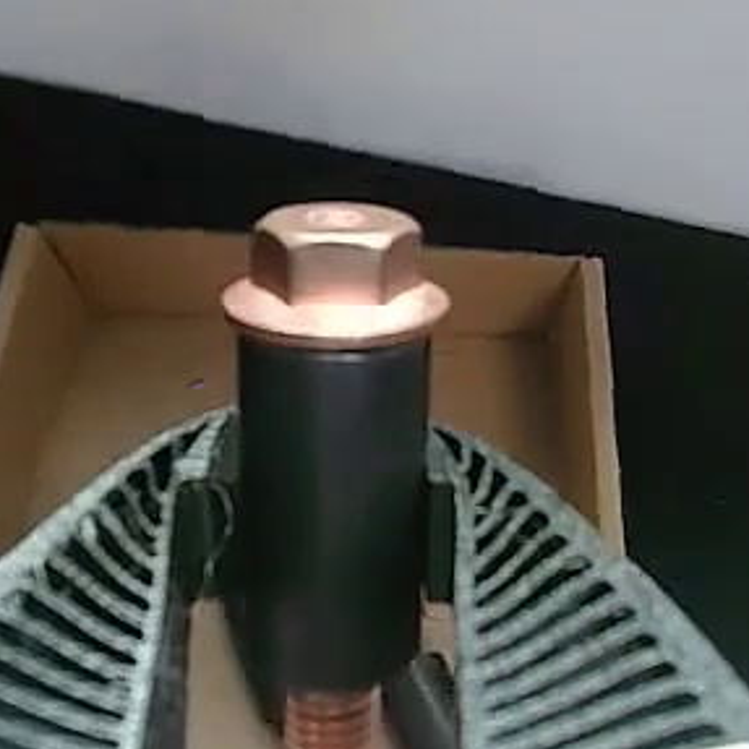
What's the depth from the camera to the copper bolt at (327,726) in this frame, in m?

Maybe 0.130 meters.

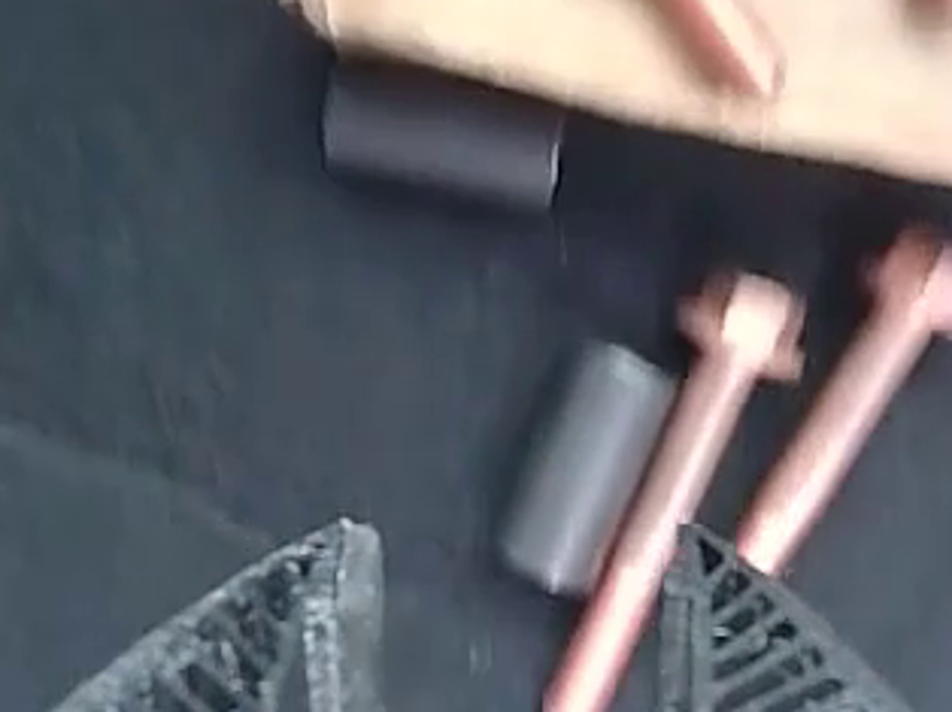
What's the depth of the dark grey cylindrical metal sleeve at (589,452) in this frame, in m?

Maybe 0.219 meters.

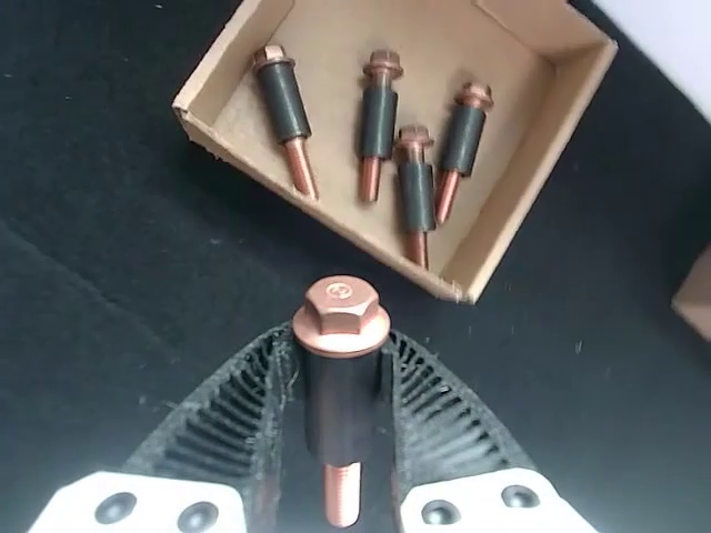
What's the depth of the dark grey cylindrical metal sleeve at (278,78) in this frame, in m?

Maybe 0.257 meters.

